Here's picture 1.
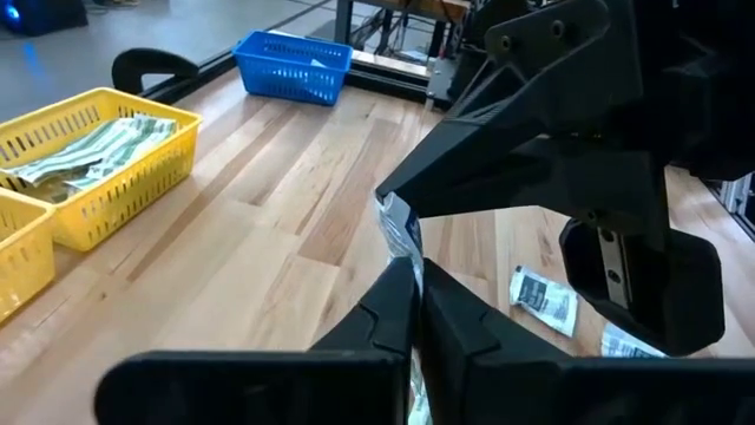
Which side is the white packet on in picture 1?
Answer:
right
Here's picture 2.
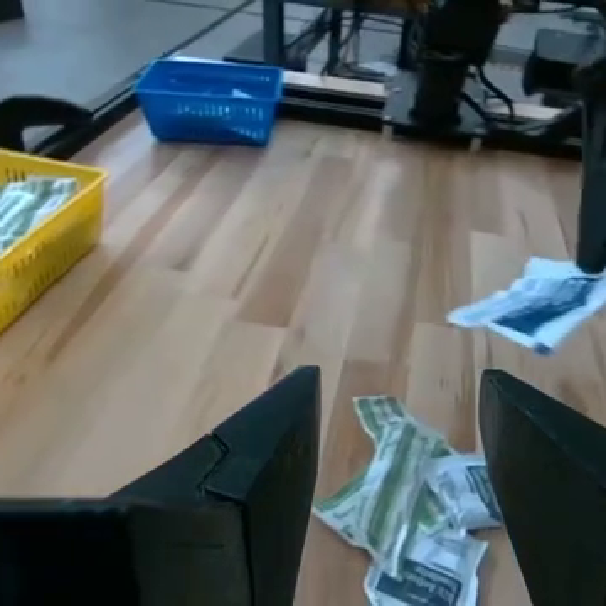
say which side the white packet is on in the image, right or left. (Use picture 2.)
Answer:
right
